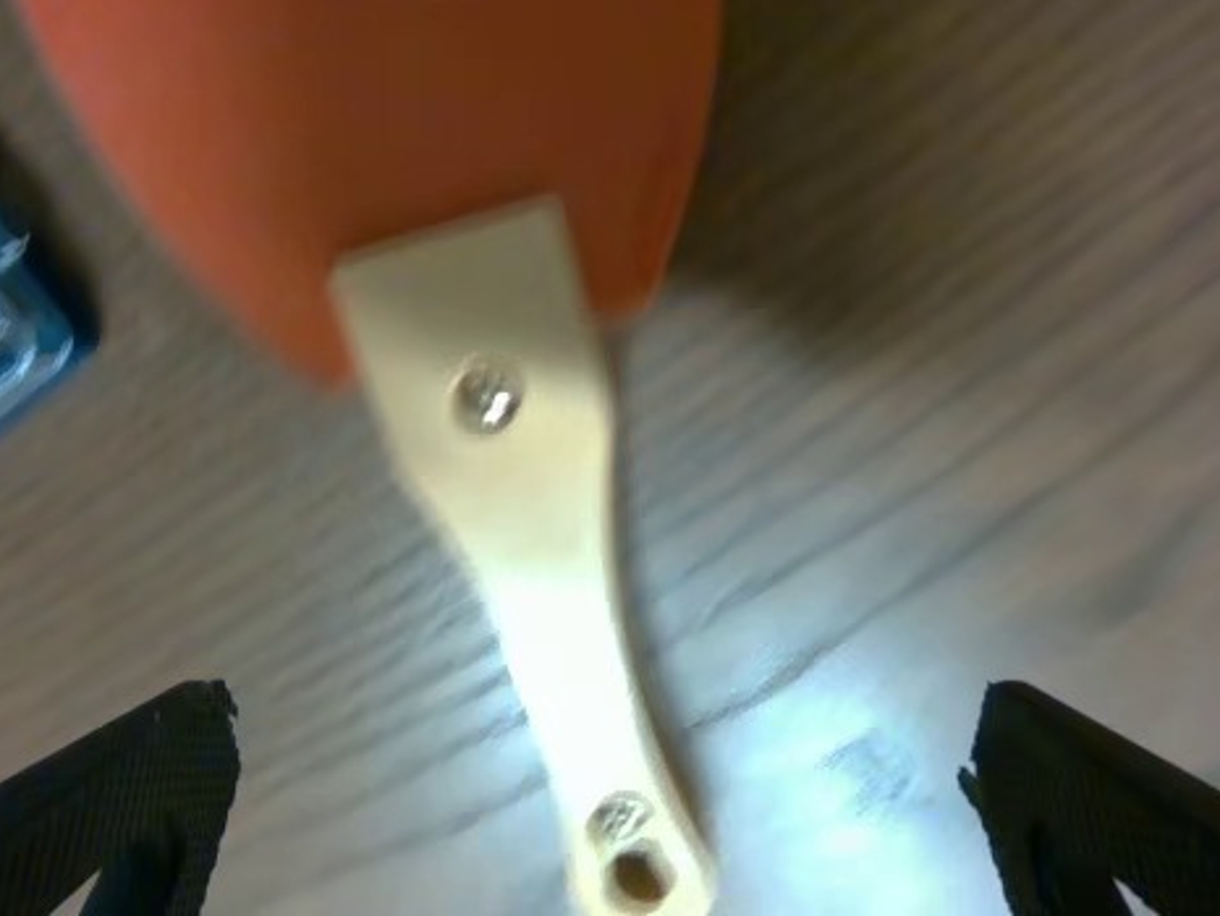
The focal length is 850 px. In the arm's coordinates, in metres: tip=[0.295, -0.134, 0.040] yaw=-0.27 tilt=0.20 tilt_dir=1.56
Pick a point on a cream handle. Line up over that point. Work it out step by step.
Cream handle: at (475, 341)
Where the gripper would land: (612, 592)
Error right in the picture ~ -0.020 m
Error up in the picture ~ 0.042 m
Picture right, in the arm's axes = (cos(yaw), sin(yaw)) = (cos(-0.27), sin(-0.27)) = (0.964, -0.267)
Picture up, in the arm's axes = (-sin(yaw), cos(yaw)) = (0.267, 0.964)
Move = error right * picture right + error up * picture up = -0.020 * (0.964, -0.267) + 0.042 * (0.267, 0.964) = (-0.008, 0.046) m
New position = tip + move = (0.295, -0.134) + (-0.008, 0.046) = (0.287, -0.088) m
Distance to move = sqrt((-0.008)**2 + 0.046**2) = 0.047 m
Lined up already (within 0.02 m)? 0.047 >= 0.02, so no
